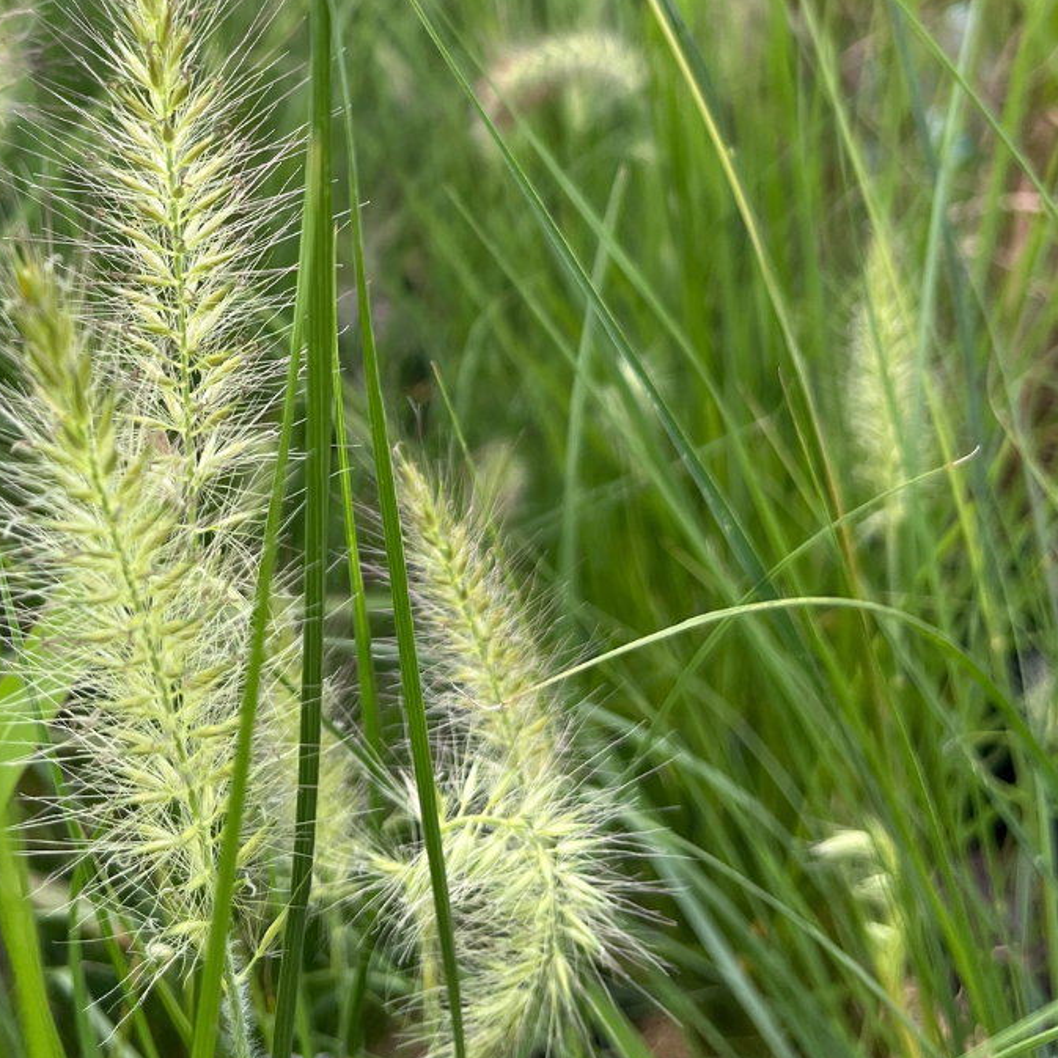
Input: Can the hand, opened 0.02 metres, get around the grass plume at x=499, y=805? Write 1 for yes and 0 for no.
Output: 0
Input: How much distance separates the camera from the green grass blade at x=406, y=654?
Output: Around 20.5 centimetres.
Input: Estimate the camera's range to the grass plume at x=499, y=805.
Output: Around 24.5 centimetres.
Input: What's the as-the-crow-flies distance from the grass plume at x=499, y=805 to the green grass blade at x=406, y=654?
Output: Around 4.9 centimetres.
